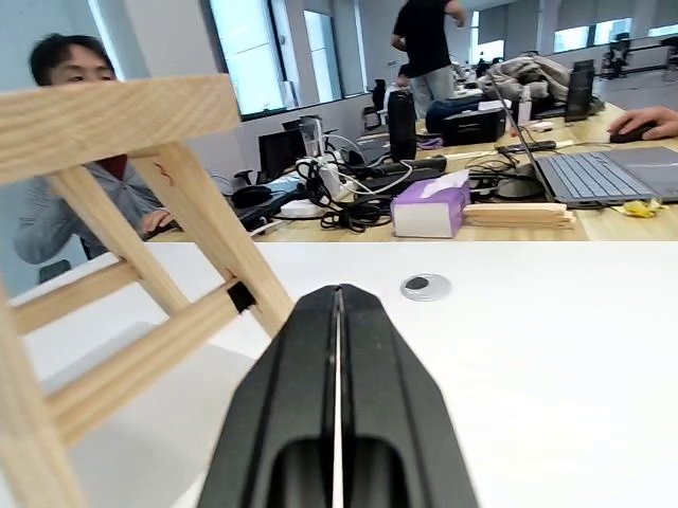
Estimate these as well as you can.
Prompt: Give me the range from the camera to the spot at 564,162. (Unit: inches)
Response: 27.2 inches

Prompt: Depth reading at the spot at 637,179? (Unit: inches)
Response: 21.0 inches

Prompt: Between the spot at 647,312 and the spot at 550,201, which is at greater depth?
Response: The spot at 550,201

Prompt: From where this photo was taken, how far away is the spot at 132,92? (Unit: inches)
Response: 4.8 inches

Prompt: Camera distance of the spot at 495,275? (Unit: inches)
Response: 14.5 inches

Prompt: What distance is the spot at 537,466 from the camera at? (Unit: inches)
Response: 7.3 inches

